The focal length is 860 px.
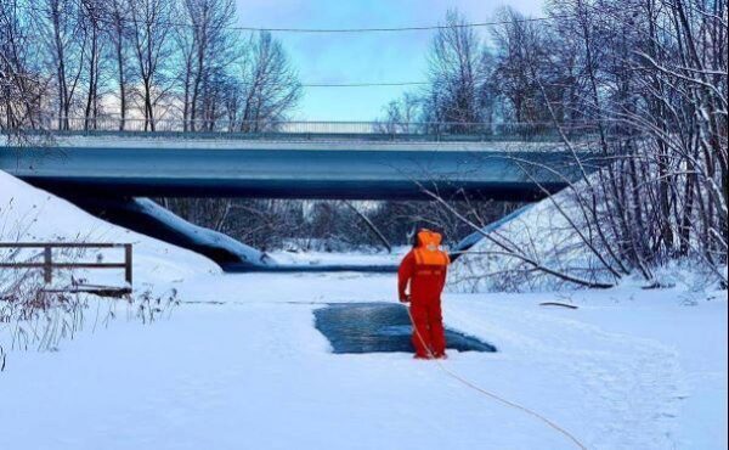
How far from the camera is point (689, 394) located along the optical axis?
7230 mm

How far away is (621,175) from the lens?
19.6 metres

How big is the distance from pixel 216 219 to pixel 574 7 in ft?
138

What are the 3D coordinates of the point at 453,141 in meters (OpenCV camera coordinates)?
(3.64, -3.39, 35.16)

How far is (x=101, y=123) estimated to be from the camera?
4028cm

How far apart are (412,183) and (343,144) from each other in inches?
131

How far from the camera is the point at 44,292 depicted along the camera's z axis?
46.7 feet

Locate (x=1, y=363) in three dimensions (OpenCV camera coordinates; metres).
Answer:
(-3.65, 1.39, 8.69)

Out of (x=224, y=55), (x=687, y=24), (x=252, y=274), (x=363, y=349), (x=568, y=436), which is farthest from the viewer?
(x=224, y=55)

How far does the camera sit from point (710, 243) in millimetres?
16125

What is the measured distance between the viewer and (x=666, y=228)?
1869cm

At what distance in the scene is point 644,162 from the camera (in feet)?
61.4

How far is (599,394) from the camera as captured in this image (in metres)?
7.46

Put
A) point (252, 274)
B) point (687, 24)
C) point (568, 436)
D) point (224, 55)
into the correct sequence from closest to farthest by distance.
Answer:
point (568, 436), point (687, 24), point (252, 274), point (224, 55)

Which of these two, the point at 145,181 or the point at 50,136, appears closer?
the point at 50,136

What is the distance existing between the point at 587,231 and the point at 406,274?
1252 cm

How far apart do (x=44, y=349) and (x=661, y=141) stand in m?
12.7

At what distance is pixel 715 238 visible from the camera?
15.8 meters

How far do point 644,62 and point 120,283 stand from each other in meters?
13.6

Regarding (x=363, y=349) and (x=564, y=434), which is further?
(x=363, y=349)

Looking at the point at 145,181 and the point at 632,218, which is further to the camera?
the point at 145,181

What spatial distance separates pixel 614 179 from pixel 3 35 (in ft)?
42.7

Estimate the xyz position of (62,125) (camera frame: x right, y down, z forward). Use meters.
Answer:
(-13.61, -4.46, 38.91)
